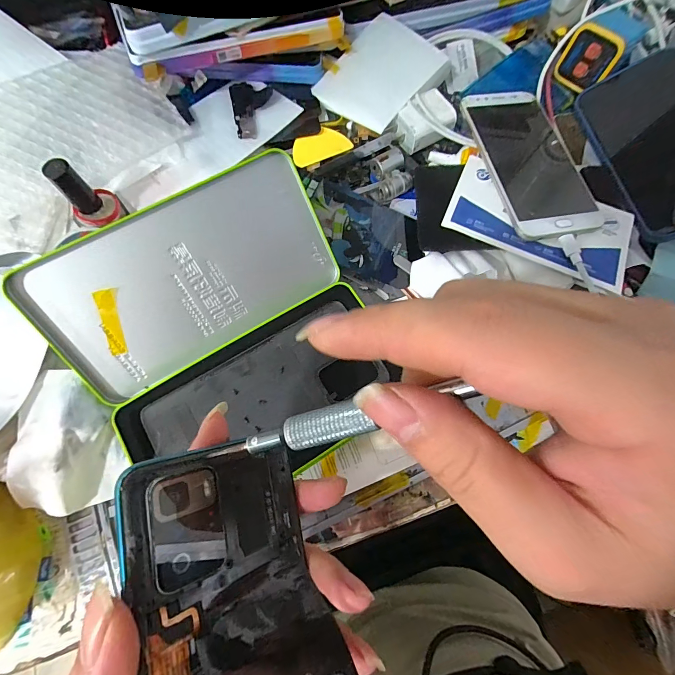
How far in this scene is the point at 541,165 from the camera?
377 mm

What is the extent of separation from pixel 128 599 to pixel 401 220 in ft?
0.975

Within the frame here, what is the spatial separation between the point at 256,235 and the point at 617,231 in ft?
0.920

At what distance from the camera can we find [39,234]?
266 mm

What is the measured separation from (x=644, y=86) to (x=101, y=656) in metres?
0.526

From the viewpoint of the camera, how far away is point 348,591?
152 millimetres

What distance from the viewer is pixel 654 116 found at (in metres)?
0.318

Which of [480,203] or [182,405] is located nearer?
[182,405]

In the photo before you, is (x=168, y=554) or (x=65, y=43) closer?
(x=168, y=554)

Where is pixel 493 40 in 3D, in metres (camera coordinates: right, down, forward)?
(0.155, -0.294, 0.348)

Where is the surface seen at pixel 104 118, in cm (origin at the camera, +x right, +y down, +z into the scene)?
(-18.4, -17.4, 27.9)

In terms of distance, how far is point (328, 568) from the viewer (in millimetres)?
163

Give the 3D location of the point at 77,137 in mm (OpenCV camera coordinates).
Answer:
(-201, -154, 271)

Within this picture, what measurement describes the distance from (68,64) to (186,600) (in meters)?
0.389

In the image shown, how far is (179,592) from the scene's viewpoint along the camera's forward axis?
125mm

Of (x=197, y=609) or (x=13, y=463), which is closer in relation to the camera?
(x=197, y=609)

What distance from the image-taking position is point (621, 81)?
34.0 centimetres

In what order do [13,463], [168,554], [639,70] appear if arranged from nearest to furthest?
[168,554] < [13,463] < [639,70]

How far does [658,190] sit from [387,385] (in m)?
0.368

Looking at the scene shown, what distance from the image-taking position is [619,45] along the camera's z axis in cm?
29.8

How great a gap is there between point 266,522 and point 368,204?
0.842 feet

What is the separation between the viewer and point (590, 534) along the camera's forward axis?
0.272 ft

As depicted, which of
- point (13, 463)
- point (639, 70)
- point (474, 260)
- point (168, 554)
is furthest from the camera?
point (639, 70)
